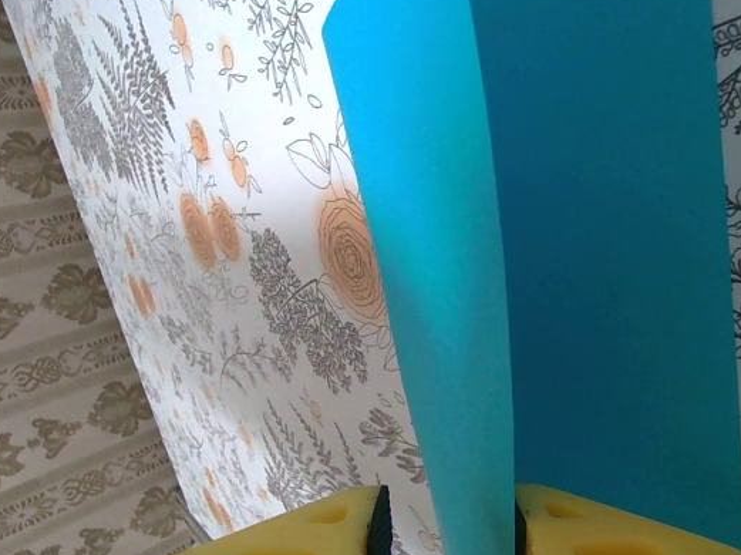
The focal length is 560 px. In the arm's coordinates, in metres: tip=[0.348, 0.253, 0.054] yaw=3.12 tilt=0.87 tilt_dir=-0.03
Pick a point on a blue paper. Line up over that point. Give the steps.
Blue paper: pixel (598, 47)
Going straight down, the gripper lands at: (571, 424)
Error right in the picture ≈ -0.004 m
Error up in the picture ≈ 0.071 m
Picture right, in the arm's axes = (cos(yaw), sin(yaw)) = (cos(3.12), sin(3.12)) = (-1.000, 0.022)
Picture up, in the arm's axes = (-sin(yaw), cos(yaw)) = (-0.022, -1.000)
Move = error right × picture right + error up × picture up = -0.004 × (-1.000, 0.022) + 0.071 × (-0.022, -1.000) = (0.002, -0.071) m
New position = tip + move = (0.348, 0.253) + (0.002, -0.071) = (0.350, 0.182) m
Distance to move = √(0.002² + (-0.071)²) = 0.071 m
Lined up before the move (within 0.02 m)? 0.071 ≥ 0.02, so no
